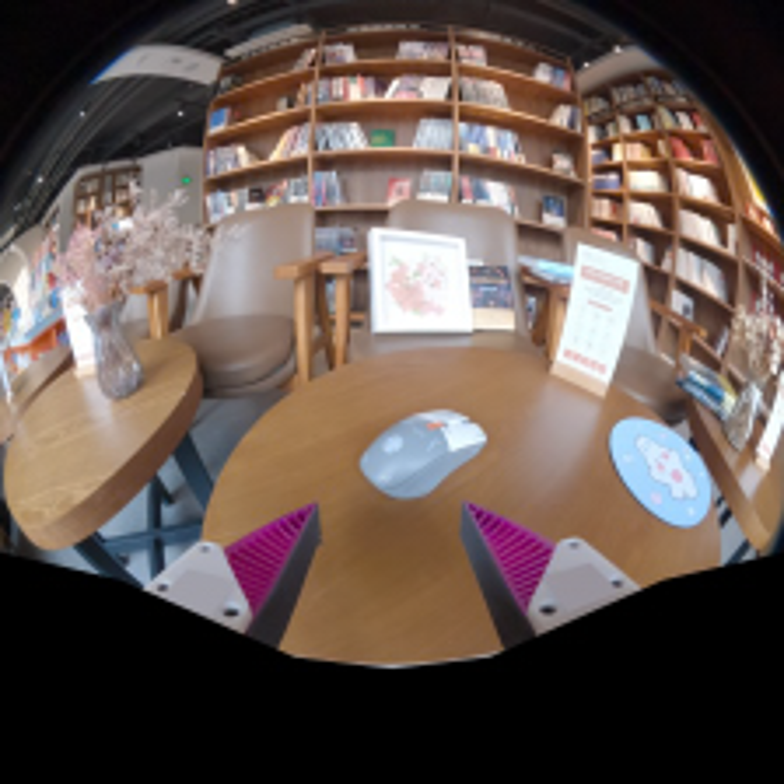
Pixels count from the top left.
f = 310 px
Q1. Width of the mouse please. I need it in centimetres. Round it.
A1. 6 cm.

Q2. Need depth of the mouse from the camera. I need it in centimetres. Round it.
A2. 25 cm.

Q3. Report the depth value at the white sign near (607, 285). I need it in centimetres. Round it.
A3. 34 cm.

